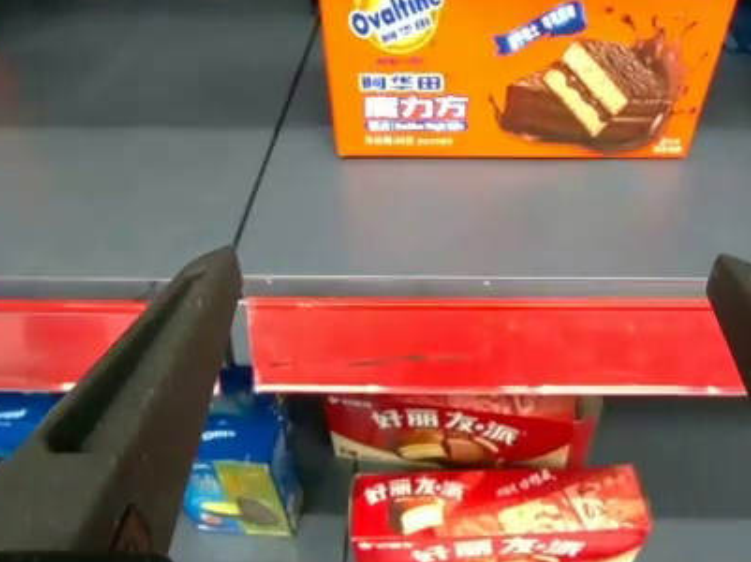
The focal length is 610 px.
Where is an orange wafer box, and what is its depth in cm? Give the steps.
Position in the image: (529, 51)
Opposite edges: (323, 55), (720, 55)
Size in pixels = 720 − 323 = 397 px
Real size ≈ 17.6 cm
Distance = focal length × real size ÷ size in pixels = 610 × 17.6 ÷ 397 = 27.0 cm
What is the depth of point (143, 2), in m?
0.472
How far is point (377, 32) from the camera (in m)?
0.263
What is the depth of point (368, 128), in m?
0.295
